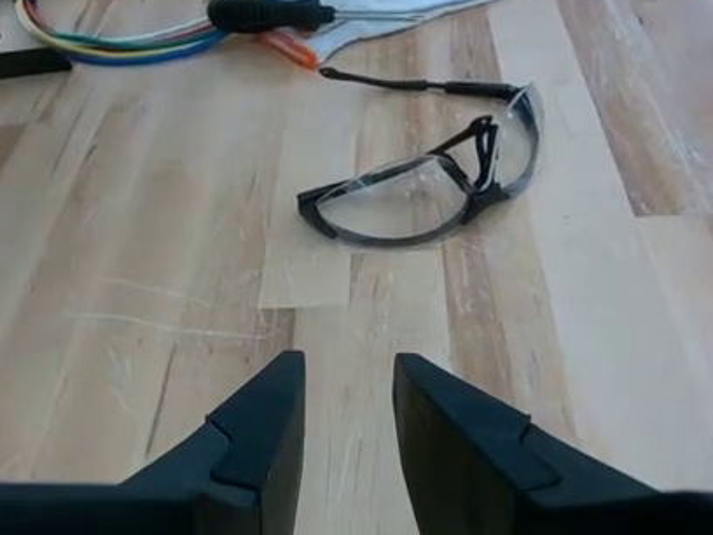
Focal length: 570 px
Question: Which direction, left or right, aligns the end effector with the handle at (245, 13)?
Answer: left

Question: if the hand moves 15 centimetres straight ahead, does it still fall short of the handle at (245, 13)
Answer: yep

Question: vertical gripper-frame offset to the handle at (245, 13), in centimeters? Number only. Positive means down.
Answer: -9.7

